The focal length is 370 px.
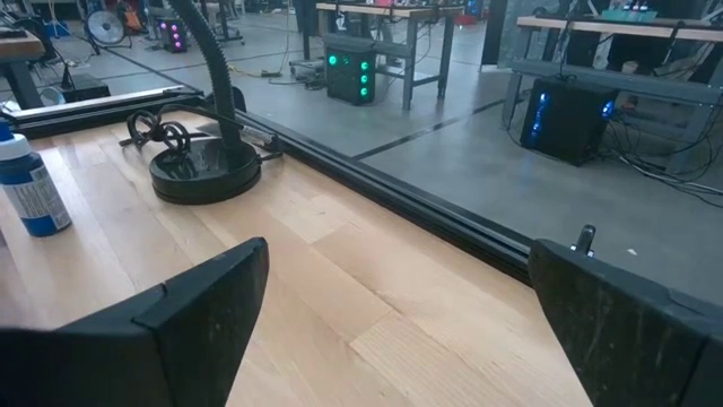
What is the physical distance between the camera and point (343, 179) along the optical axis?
0.464 meters

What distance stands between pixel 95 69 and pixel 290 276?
4845mm

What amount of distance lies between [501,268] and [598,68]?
8.465 feet

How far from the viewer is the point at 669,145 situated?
103.31 inches

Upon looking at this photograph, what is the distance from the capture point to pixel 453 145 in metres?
2.582

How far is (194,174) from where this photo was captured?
44.4 cm

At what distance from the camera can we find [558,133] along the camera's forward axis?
2.341 m

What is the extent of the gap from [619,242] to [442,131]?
148.0 centimetres

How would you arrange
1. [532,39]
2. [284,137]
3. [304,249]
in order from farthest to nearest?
1. [532,39]
2. [284,137]
3. [304,249]

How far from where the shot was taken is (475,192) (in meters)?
2.017

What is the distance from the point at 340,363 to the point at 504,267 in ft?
0.563

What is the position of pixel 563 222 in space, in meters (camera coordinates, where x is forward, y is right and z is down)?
(1.784, 0.989, 0.085)

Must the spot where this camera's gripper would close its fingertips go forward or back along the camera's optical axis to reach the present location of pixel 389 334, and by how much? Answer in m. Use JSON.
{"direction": "forward", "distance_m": 0.157}

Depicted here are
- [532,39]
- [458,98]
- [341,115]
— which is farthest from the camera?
[458,98]

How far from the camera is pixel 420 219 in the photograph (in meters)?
0.390

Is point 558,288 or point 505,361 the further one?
point 505,361

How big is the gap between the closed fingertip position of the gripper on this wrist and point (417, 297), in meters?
0.201

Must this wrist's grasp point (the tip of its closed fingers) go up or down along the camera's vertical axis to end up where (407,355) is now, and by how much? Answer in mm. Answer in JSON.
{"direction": "down", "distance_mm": 85}

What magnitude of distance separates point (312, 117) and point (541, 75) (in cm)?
172.7

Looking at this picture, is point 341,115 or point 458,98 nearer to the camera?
point 341,115

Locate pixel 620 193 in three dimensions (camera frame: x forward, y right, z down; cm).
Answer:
(204.1, 146.0, -6.1)

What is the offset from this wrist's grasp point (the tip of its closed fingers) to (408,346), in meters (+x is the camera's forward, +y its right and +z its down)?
(0.149, 0.023, 0.081)

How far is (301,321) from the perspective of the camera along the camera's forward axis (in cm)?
27.5

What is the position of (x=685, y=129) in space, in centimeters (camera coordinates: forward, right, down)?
(230.2, 205.8, -47.8)

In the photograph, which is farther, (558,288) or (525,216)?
(525,216)

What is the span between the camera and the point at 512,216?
1824mm

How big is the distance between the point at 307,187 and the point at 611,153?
2.756 metres
